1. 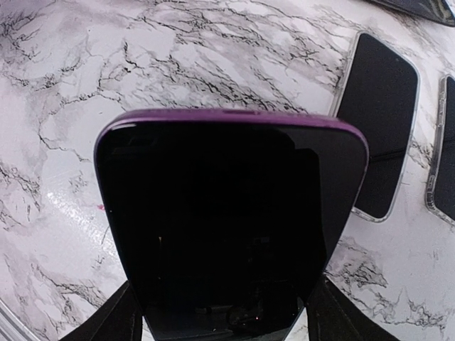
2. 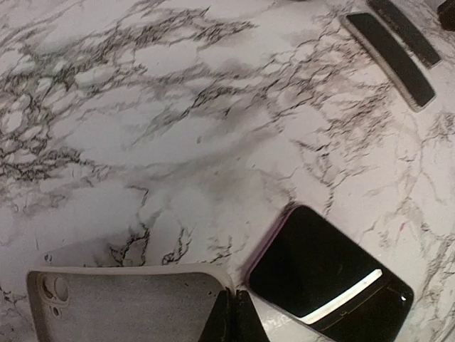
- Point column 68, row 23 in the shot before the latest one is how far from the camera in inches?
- 6.5 in
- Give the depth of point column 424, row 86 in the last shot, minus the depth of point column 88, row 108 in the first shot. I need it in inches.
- 2.5 in
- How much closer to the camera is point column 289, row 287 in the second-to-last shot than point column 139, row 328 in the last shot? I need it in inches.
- 1.0 in
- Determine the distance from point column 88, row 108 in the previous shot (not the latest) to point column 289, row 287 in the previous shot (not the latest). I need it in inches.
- 6.7 in
